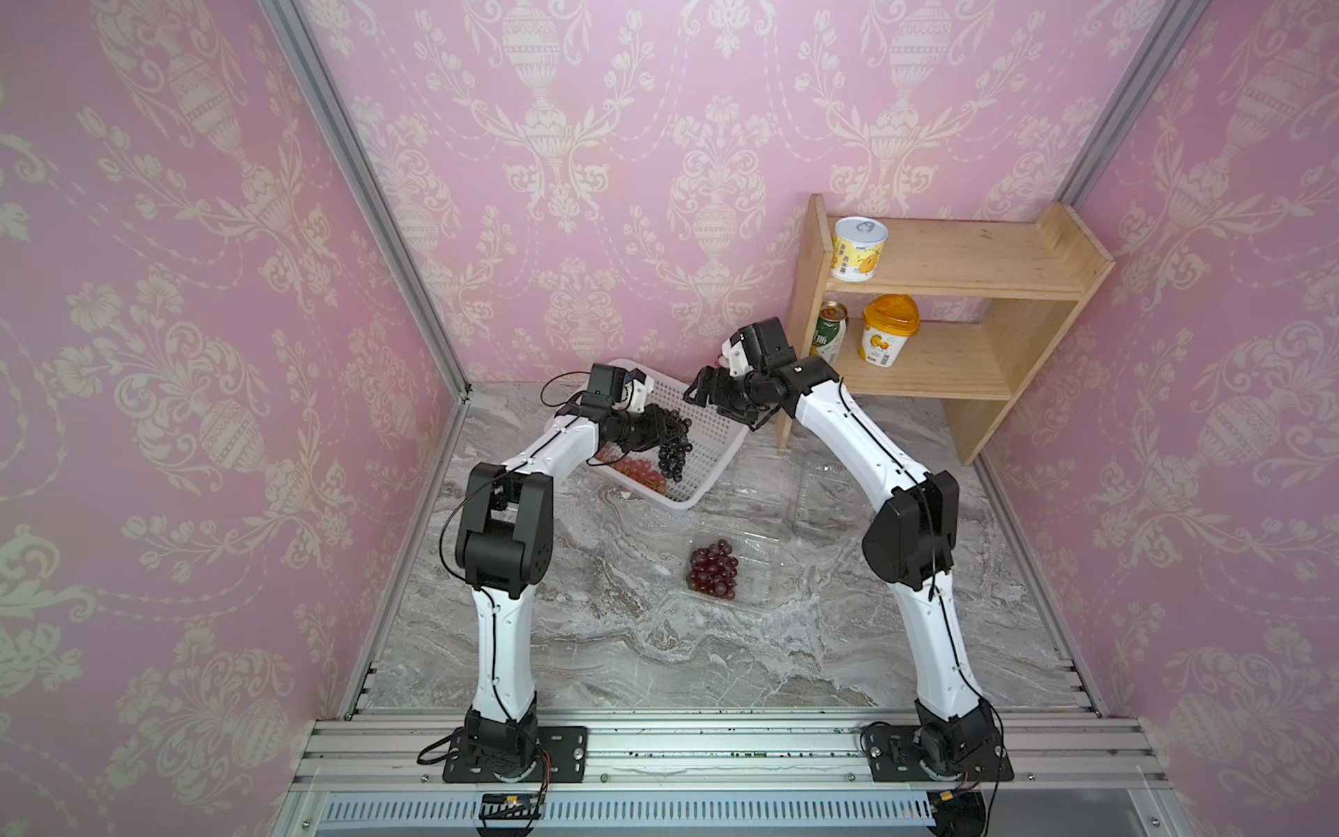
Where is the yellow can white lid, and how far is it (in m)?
(858, 247), 0.732 m
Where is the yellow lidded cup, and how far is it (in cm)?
(889, 320), 89.6 cm
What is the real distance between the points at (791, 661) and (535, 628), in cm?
42.8
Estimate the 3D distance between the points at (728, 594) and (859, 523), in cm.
31.8
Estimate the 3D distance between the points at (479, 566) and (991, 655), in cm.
80.8
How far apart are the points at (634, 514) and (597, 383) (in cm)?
30.5
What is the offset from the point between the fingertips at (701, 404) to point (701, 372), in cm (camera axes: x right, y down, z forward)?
-0.2, -4.6, -8.5
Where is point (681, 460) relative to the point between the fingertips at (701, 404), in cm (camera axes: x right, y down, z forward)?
-3.5, 10.3, 4.8
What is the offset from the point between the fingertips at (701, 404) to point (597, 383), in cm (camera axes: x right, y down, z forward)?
-17.0, -2.6, -10.7
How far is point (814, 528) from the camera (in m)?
0.966
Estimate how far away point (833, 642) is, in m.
0.860
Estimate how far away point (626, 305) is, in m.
1.089
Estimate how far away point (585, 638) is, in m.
0.865
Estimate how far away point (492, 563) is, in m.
0.571
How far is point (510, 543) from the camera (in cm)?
57.3
